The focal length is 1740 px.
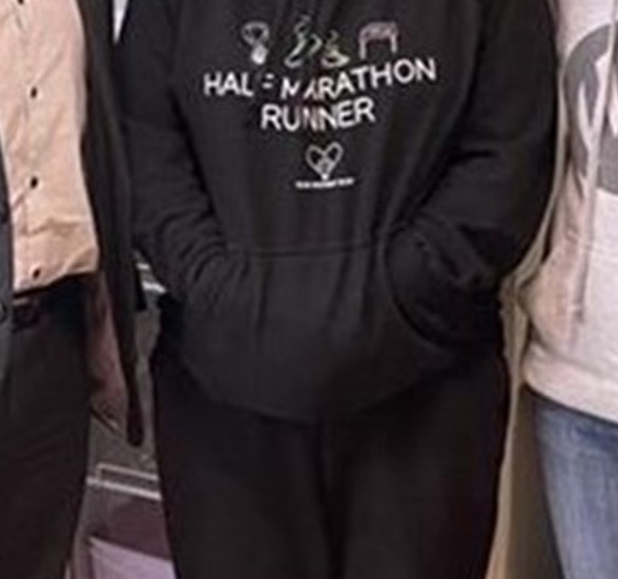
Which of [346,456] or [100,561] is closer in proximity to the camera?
[346,456]

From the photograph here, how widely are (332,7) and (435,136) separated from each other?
0.17m

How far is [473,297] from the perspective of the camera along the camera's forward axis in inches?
71.8

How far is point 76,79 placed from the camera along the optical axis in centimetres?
186

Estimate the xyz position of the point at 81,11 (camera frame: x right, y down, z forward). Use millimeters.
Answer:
(-248, -302, 1876)

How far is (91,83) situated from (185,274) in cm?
24

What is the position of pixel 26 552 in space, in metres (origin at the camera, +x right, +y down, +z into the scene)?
(-0.32, 0.29, 1.98)

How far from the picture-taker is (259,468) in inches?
76.0

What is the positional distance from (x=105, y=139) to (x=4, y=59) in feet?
0.52

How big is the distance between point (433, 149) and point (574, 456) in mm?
358

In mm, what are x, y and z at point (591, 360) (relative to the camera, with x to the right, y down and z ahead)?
(288, 72, 1786)

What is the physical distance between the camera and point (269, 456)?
1923mm

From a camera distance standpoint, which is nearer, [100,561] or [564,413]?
[564,413]

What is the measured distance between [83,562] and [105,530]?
58mm

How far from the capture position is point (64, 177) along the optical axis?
184 centimetres

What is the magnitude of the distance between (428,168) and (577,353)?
24 cm

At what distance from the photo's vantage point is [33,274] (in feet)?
5.96

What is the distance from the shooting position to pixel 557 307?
1.81 metres

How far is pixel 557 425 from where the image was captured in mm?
1867

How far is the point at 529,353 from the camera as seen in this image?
6.15 ft
